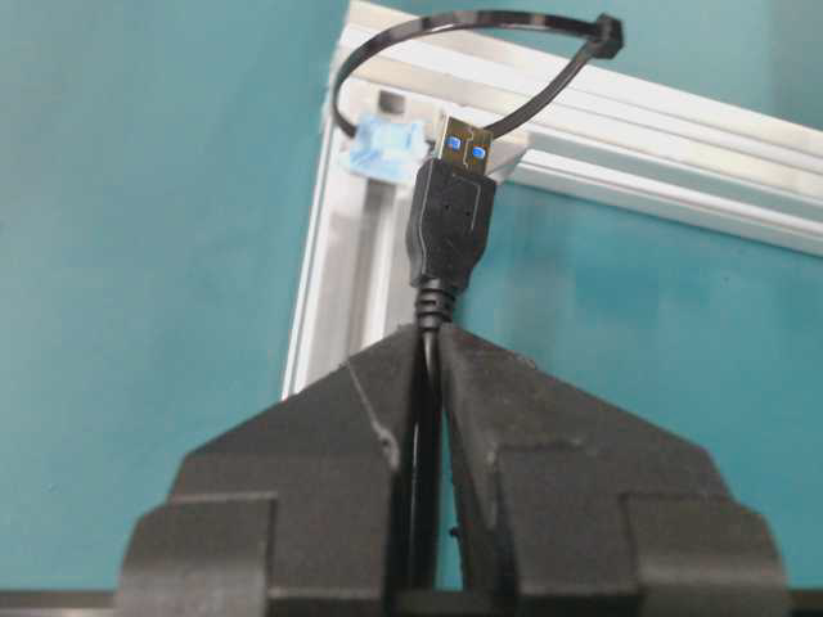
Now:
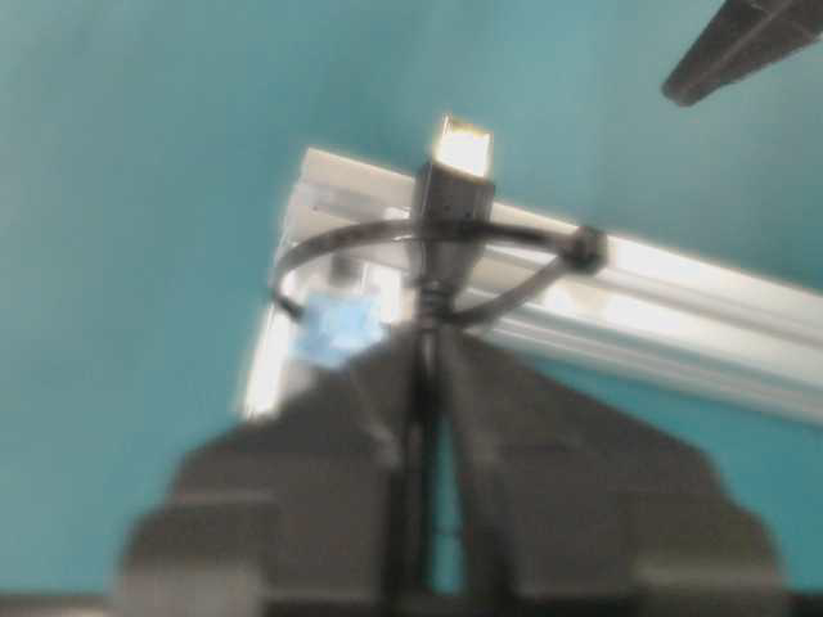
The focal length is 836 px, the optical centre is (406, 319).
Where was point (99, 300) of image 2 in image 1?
[172, 144]
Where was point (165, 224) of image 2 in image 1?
[225, 80]
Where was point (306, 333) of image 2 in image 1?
[360, 148]
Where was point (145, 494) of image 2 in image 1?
[223, 305]
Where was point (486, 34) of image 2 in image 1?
out of view
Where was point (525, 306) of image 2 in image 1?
[553, 137]
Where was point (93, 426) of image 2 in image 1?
[173, 248]
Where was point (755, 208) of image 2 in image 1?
[765, 72]
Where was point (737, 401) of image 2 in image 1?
[752, 237]
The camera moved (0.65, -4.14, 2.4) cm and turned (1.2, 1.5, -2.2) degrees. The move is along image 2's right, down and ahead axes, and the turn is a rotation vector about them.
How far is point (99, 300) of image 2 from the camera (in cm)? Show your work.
Same point in image 1: (172, 144)
Lens distortion: small
Corrected for the turn = (172, 144) rotated by (-1.2, -1.5, 2.2) degrees = (156, 152)
Disparity in y = 152 - 300 = -148 px
Pixels from centre = 152 - 319 = -167 px
Depth = (focal length * move down - pixels from centre * move ahead) / disparity = (836 * (-4.14) - (-167) * 2.4) / (-148) = (-3461.04 - (-400.8)) / (-148) = -3060.24 / (-148) = 20.7 cm
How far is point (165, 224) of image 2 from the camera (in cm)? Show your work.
Same point in image 1: (225, 80)
Lens distortion: small
Corrected for the turn = (225, 80) rotated by (-1.2, -1.5, 2.2) degrees = (212, 90)
Disparity in y = 90 - 224 = -134 px
Pixels from centre = 90 - 319 = -229 px
Depth = (focal length * move down - pixels from centre * move ahead) / disparity = (836 * (-4.14) - (-229) * 2.4) / (-134) = (-3461.04 - (-549.6)) / (-134) = -2911.44 / (-134) = 21.7 cm
